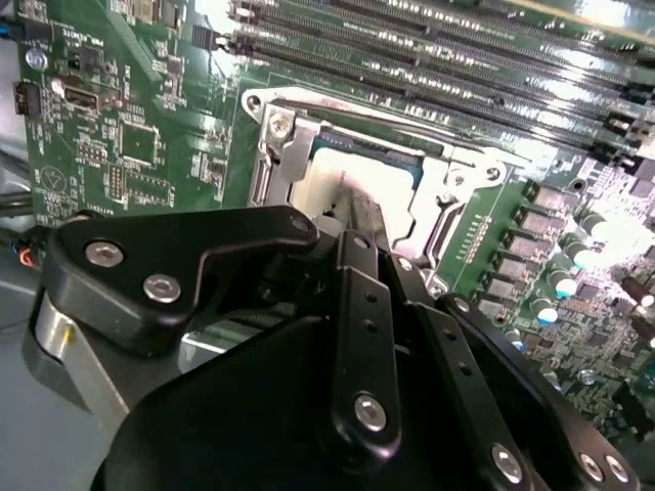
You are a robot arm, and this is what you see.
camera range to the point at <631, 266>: 16.2cm
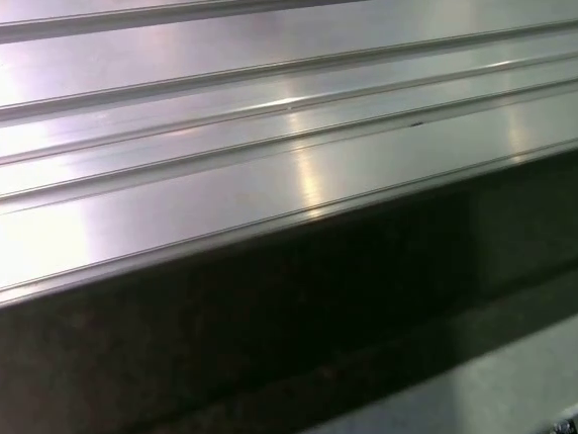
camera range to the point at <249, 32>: 21.2cm
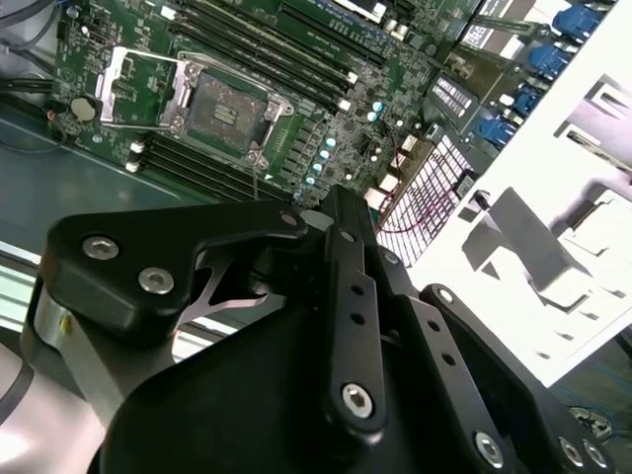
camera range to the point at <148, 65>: 32.1cm
